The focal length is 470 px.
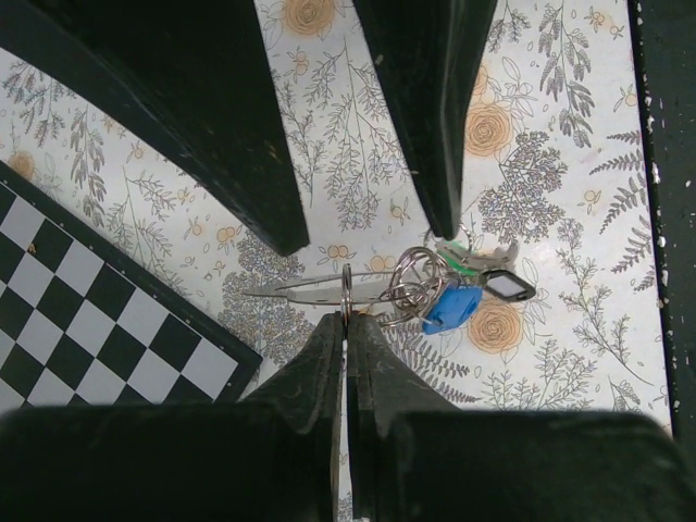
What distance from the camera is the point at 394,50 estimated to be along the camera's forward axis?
7.7cm

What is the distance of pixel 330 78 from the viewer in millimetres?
374

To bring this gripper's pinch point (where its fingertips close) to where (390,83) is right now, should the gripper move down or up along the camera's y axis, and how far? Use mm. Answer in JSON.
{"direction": "up", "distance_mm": 52}

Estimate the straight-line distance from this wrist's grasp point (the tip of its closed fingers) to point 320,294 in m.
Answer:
0.22

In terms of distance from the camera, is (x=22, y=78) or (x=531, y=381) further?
(x=22, y=78)

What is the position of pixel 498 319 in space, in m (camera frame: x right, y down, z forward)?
(0.112, 0.043, 0.343)

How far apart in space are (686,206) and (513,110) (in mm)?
137

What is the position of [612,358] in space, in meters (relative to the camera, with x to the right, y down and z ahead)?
(0.189, 0.069, 0.325)

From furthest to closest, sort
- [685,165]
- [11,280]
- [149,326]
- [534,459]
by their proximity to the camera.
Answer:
1. [11,280]
2. [149,326]
3. [685,165]
4. [534,459]

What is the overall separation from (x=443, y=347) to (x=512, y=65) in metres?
0.22

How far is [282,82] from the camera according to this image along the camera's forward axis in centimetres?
38.4

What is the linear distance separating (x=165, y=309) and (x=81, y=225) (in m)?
0.11

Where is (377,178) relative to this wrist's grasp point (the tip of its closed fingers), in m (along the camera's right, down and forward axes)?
(0.022, -0.084, 0.216)

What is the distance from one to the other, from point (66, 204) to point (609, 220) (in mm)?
452

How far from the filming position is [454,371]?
35.0 centimetres

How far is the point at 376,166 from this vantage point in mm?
365

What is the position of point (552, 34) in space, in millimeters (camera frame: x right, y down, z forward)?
(150, -166, 338)

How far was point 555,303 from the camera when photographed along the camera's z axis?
33.5cm

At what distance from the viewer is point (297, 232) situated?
0.14 meters

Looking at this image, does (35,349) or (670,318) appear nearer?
(670,318)

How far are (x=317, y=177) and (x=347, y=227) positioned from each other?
0.05 meters

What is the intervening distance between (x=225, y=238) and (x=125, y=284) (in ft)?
0.29

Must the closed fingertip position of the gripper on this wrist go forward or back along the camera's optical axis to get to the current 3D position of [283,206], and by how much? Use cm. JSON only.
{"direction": "back", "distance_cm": 1.9}

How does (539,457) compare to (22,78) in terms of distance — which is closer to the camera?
(539,457)

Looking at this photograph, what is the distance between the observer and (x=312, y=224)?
0.38 meters

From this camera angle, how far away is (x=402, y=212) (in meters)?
0.36

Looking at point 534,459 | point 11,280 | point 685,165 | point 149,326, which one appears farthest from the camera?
point 11,280
